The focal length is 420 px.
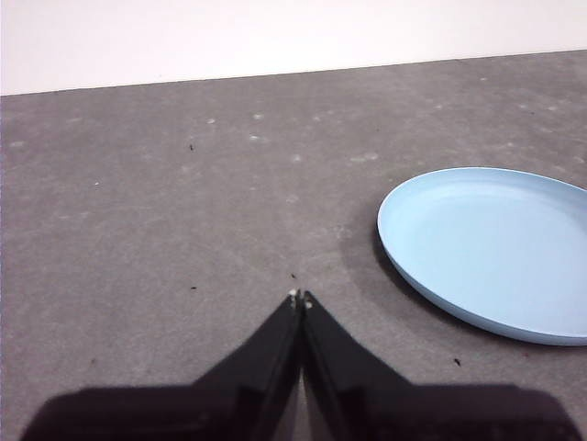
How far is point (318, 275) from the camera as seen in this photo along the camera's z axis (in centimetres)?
31.6

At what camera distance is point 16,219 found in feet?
1.254

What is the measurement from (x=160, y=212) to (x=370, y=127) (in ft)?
0.992

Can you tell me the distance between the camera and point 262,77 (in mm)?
744

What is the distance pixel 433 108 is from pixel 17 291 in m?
0.542

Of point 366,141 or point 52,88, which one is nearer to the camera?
point 366,141

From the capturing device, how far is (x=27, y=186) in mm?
431

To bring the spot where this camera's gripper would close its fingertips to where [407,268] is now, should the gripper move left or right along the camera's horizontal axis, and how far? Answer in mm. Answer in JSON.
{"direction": "right", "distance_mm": 75}

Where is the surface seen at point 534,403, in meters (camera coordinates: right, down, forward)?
(0.030, 0.023, 0.054)

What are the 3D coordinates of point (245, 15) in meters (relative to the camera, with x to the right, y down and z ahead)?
(-0.093, -0.345, 0.700)

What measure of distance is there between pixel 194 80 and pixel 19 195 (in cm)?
39.6

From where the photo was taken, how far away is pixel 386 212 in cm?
34.6

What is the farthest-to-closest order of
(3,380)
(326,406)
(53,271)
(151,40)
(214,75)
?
(214,75), (151,40), (53,271), (3,380), (326,406)

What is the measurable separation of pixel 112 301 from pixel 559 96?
680mm

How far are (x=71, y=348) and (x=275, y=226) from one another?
179 millimetres

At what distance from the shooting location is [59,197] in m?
0.411

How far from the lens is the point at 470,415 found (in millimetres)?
52

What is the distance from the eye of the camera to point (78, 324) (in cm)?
27.8

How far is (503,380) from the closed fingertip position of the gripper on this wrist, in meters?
0.172

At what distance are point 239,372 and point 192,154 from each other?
1.436 feet

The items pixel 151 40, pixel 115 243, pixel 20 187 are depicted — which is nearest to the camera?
pixel 115 243

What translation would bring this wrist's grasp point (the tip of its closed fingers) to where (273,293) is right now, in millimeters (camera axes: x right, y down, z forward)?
(-19, 25, 168)

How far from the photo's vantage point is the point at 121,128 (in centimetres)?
55.7

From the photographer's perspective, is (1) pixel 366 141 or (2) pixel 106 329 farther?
(1) pixel 366 141

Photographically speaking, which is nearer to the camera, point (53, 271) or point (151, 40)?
point (53, 271)

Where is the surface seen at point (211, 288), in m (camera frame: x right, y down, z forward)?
(-0.065, 0.049, 0.305)

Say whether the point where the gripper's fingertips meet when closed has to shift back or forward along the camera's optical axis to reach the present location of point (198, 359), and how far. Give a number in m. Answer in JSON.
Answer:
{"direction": "forward", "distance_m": 0.122}
